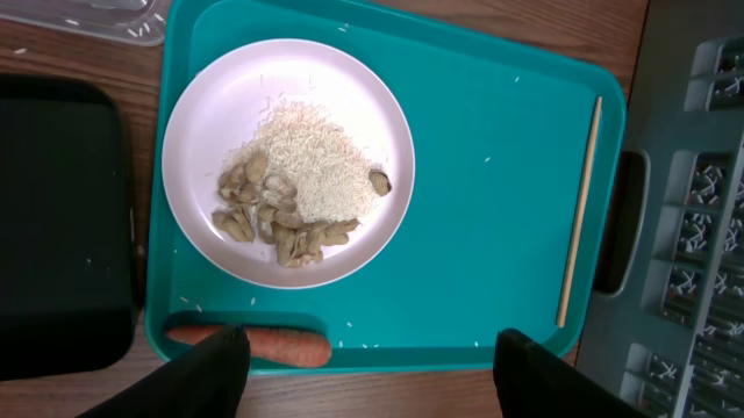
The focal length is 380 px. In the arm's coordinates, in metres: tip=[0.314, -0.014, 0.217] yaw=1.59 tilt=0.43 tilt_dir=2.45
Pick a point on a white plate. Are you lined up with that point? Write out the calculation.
White plate: pixel (293, 70)
Going straight down, the gripper lands at: (294, 219)
Error right in the image: about 0.002 m
Error up in the image: about 0.112 m
Image right, in the arm's axes = (cos(yaw), sin(yaw)) = (cos(1.59), sin(1.59)) = (-0.019, 1.000)
Image up, in the arm's axes = (-sin(yaw), cos(yaw)) = (-1.000, -0.019)
Move = error right * image right + error up * image up = 0.002 * (-0.019, 1.000) + 0.112 * (-1.000, -0.019) = (-0.112, 0.000) m
New position = tip + move = (0.314, -0.014) + (-0.112, 0.000) = (0.202, -0.014) m
Length of the move = sqrt((-0.112)^2 + 0.000^2) = 0.112 m
Lined up (within 0.02 m)? 0.112 >= 0.02, so no
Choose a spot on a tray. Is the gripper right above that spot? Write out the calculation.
Tray: pixel (460, 282)
Going straight down, the gripper lands at: (294, 219)
Error right in the image: about 0.158 m
Error up in the image: about -0.070 m
Image right, in the arm's axes = (cos(yaw), sin(yaw)) = (cos(1.59), sin(1.59)) = (-0.019, 1.000)
Image up, in the arm's axes = (-sin(yaw), cos(yaw)) = (-1.000, -0.019)
Move = error right * image right + error up * image up = 0.158 * (-0.019, 1.000) + (-0.070) * (-1.000, -0.019) = (0.067, 0.159) m
New position = tip + move = (0.314, -0.014) + (0.067, 0.159) = (0.381, 0.145) m
Length of the move = sqrt(0.067^2 + 0.159^2) = 0.173 m
Lined up (within 0.02 m)? 0.173 >= 0.02, so no
